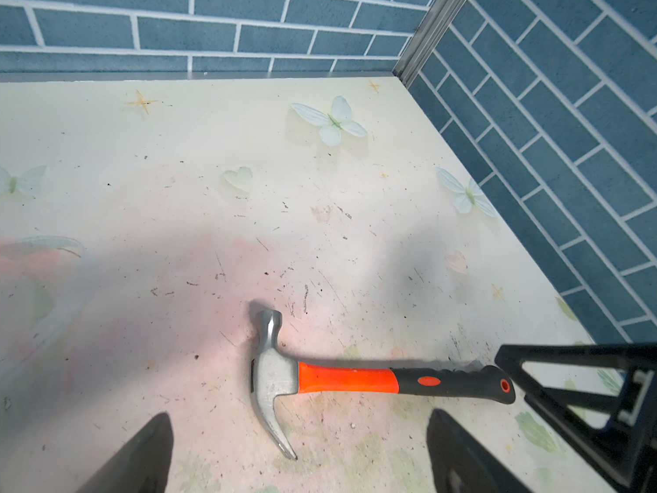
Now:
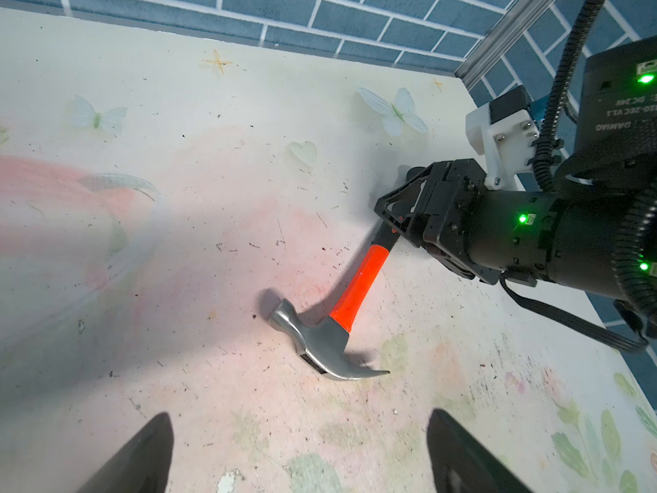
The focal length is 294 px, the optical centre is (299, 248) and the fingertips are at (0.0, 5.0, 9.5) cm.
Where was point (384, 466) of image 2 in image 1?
[345, 484]
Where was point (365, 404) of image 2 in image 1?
[320, 424]
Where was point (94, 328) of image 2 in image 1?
[22, 402]
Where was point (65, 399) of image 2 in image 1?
out of view
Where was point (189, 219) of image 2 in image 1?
[120, 269]
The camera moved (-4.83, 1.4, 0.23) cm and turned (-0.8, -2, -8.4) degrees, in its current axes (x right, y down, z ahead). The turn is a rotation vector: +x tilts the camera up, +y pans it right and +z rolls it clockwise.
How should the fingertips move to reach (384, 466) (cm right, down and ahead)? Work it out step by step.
Same point in image 1: (345, 484)
Lens distortion: small
With the camera's turn undone = (345, 484) rotated by (0.8, 2, 8.4) degrees = (320, 483)
Disparity in x = 320 - 384 = -64 px
Pixels from centre = 320 - 299 = 21 px
Depth = (focal length * move right - pixels from centre * move ahead) / disparity = (294 * (-4.83) - 21 * 0.23) / (-64) = (-1420.02 - 4.83) / (-64) = -1424.85 / (-64) = 22.3 cm
Right of the camera: about 6.5 cm
Down from the camera: about 15.5 cm
Offset = (right, down, depth) - fingertips = (6.5, 15.5, 22.3) - (0.0, 5.0, 9.5) = (6.5, 10.5, 12.8) cm
Is that point where the fingertips would close? no
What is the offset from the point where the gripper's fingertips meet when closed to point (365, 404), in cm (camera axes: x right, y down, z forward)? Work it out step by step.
Same point in image 1: (320, 424)
Lens distortion: small
With the camera's turn undone = (320, 424) rotated by (0.8, 2, 8.4) degrees = (305, 421)
Disparity in x = 305 - 365 = -60 px
Pixels from centre = 305 - 299 = 6 px
Depth = (focal length * move right - pixels from centre * move ahead) / disparity = (294 * (-4.83) - 6 * 0.23) / (-60) = (-1420.02 - 1.38) / (-60) = -1421.4 / (-60) = 23.7 cm
Right of the camera: about 5.3 cm
Down from the camera: about 11.7 cm
Offset = (right, down, depth) - fingertips = (5.3, 11.7, 23.7) - (0.0, 5.0, 9.5) = (5.3, 6.7, 14.2) cm
Is that point where the fingertips would close? no
